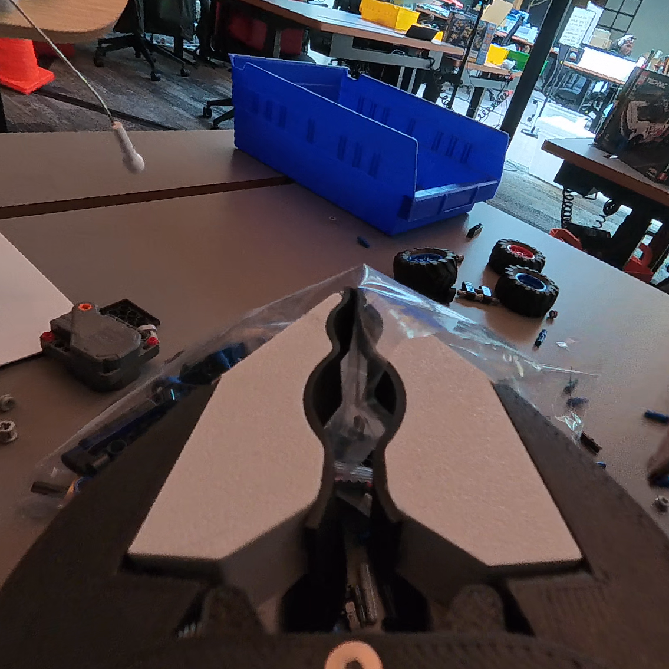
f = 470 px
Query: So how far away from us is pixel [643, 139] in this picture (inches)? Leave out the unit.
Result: 59.4
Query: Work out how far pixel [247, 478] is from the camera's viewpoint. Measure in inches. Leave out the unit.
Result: 3.0
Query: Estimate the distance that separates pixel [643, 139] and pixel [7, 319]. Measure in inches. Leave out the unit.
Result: 71.8
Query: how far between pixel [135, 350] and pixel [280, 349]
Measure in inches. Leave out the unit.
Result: 7.1
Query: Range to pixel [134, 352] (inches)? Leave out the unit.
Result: 10.2
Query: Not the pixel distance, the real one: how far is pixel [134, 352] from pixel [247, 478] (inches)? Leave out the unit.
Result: 8.1
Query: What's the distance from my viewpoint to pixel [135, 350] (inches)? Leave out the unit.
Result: 10.2
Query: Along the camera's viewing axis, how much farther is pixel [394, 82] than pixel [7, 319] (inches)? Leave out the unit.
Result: 107.4
